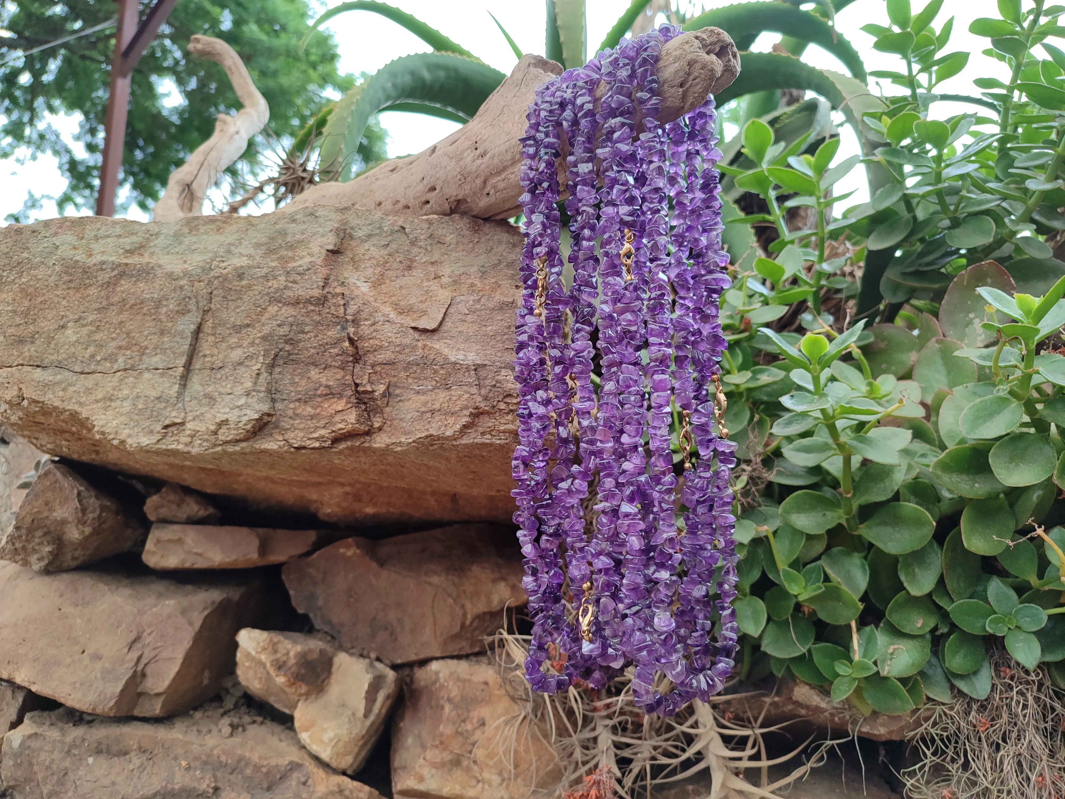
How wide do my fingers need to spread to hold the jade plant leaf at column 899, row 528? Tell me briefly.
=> Looks like 1.8 centimetres.
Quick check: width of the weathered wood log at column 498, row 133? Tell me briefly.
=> About 4.8 centimetres across.
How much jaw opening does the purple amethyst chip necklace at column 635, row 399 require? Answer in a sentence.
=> It measures about 6.4 centimetres.
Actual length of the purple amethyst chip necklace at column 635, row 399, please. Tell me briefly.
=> Best guess, 21.2 centimetres.
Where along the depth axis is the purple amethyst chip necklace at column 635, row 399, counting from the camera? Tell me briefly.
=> Approximately 27.7 centimetres.
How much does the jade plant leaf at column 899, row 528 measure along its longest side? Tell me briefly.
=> Approximately 2.6 centimetres.
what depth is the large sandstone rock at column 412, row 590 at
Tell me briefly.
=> Approximately 38.5 centimetres.
